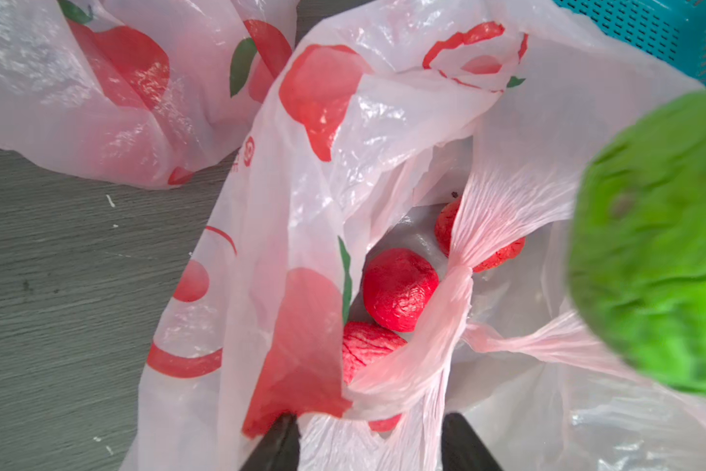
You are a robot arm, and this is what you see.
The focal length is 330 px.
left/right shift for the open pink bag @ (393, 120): Right 11 mm.
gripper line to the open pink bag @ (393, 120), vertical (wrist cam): Up 75 mm.
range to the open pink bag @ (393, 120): 113 mm.
